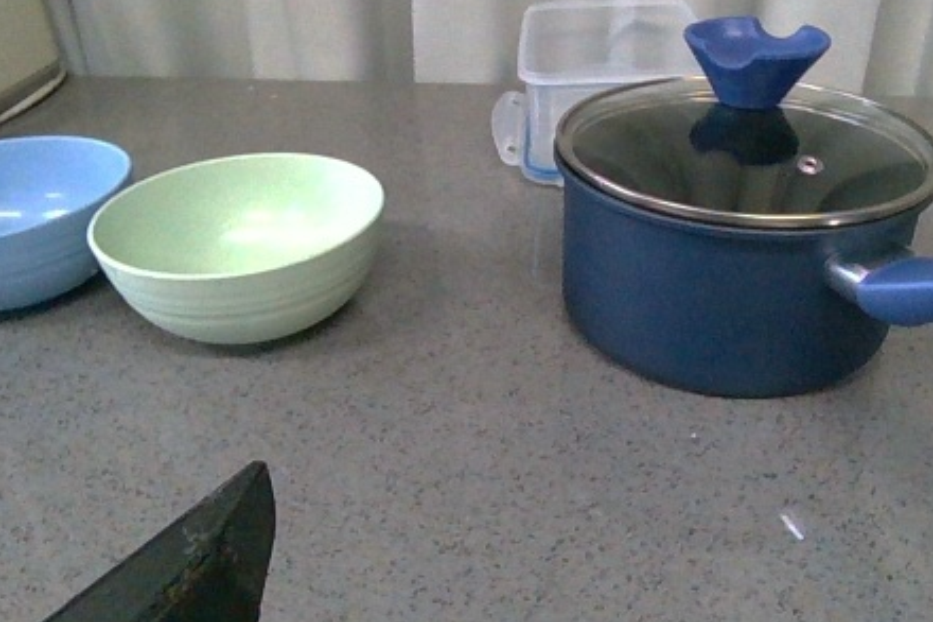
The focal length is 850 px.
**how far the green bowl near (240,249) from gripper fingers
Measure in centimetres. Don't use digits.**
Thirty-nine centimetres.

